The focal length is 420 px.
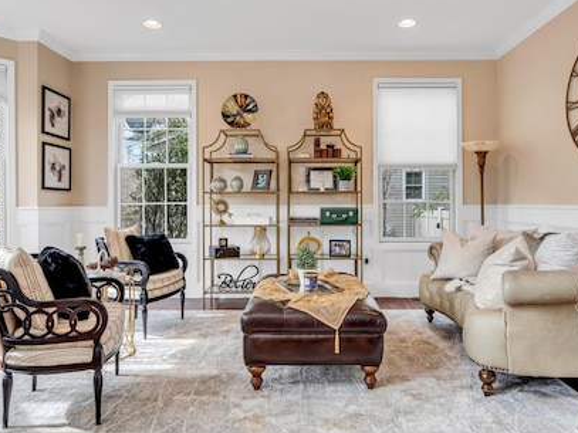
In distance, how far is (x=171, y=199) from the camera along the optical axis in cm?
512

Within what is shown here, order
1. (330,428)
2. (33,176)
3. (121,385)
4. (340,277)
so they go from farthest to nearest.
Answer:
(33,176) > (340,277) > (121,385) > (330,428)

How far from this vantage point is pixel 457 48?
4.78m

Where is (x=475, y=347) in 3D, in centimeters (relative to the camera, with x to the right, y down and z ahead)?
(113, 79, 254)

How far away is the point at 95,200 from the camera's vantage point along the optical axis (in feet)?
16.7

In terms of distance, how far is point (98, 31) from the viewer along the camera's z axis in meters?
4.40

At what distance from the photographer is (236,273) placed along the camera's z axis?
5.02 m

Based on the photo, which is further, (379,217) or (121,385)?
(379,217)

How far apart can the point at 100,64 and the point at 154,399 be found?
4092mm

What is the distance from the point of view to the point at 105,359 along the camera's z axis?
7.64 ft

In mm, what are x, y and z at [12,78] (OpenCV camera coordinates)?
(-2870, -1436, 4391)

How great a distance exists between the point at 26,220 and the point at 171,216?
1.48 m

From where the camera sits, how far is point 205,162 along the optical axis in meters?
4.93

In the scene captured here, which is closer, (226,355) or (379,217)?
(226,355)

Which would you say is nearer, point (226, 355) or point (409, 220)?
point (226, 355)

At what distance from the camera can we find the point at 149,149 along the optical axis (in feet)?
16.8

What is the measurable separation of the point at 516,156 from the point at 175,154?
390 cm

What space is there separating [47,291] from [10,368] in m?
0.41

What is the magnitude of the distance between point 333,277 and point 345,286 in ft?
1.08

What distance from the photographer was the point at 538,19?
3935mm

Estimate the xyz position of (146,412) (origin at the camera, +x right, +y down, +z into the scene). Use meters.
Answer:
(-0.79, 1.09, 2.39)

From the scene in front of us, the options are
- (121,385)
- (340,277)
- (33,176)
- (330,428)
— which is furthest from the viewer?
(33,176)

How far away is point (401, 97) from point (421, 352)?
305 cm
